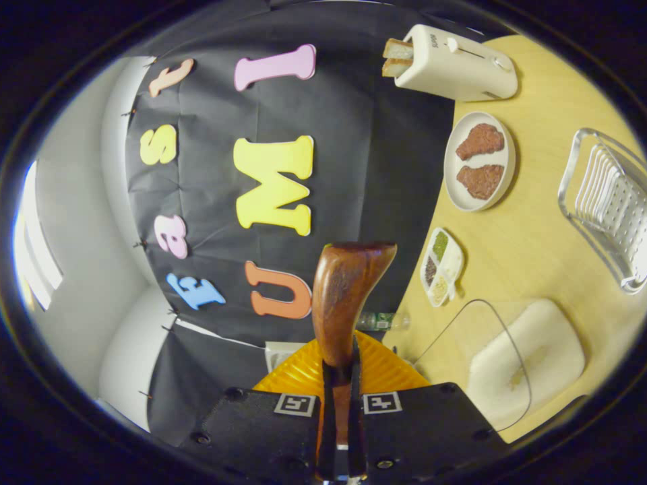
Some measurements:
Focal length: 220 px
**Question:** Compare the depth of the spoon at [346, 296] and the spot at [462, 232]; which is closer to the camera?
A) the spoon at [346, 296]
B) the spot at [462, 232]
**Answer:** A) the spoon at [346, 296]

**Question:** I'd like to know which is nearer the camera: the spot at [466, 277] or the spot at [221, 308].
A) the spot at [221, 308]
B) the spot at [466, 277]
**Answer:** B) the spot at [466, 277]

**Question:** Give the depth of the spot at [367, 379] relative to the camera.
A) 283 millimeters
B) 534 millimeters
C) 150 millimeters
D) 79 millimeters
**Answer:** D) 79 millimeters

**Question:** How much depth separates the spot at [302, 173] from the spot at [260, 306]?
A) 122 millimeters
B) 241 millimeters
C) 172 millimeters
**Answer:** B) 241 millimeters

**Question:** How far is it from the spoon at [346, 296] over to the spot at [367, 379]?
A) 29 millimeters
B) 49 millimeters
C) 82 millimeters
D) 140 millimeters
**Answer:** B) 49 millimeters

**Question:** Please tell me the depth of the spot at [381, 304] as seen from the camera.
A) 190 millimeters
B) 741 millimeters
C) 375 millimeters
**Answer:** B) 741 millimeters

